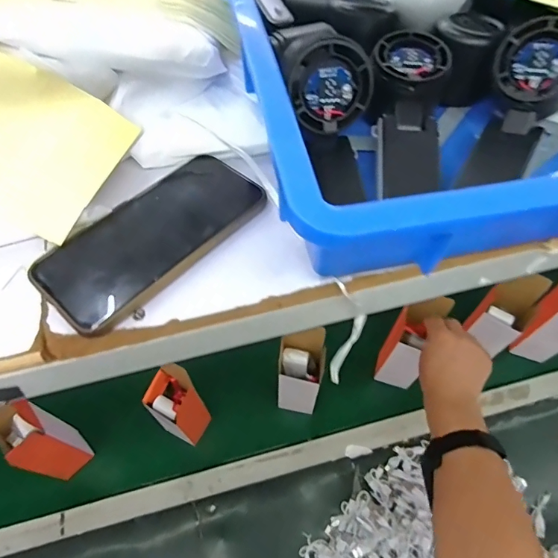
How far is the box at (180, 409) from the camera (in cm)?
67.3
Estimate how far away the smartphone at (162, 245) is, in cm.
29.7
